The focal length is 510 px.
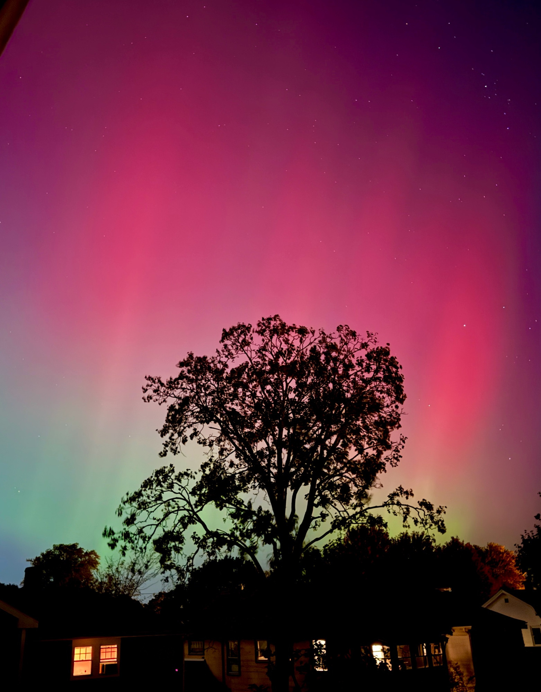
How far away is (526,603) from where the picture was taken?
139 feet

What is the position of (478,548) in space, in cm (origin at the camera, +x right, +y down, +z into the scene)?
(3268, 3187, 7962)

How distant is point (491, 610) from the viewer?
4634cm

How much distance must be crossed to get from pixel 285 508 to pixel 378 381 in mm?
6808

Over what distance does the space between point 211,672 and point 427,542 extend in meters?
34.6

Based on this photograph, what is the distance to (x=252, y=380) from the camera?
2216 cm

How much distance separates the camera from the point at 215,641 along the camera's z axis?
36156 millimetres

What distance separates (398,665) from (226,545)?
7.88m

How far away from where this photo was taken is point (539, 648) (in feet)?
133

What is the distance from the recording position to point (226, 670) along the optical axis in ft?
114

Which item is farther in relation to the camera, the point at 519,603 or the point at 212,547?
the point at 519,603

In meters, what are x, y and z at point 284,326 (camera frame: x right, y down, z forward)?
(0.61, -0.87, 22.09)

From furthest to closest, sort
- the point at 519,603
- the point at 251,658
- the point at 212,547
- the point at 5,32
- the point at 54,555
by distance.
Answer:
the point at 54,555 > the point at 519,603 > the point at 251,658 > the point at 212,547 > the point at 5,32

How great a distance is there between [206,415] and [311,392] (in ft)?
15.7

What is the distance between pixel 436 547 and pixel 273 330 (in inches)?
2174

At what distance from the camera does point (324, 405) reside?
21.5 meters

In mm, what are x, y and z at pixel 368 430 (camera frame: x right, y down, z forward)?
(4255, 3683, 22000)

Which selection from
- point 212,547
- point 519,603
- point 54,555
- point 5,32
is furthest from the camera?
point 54,555

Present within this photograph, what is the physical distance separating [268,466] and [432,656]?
19.0 metres

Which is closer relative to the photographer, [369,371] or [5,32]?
[5,32]

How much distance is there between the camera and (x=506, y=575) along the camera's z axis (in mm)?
76938

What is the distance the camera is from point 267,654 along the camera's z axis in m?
22.9

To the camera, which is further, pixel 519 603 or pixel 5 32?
pixel 519 603
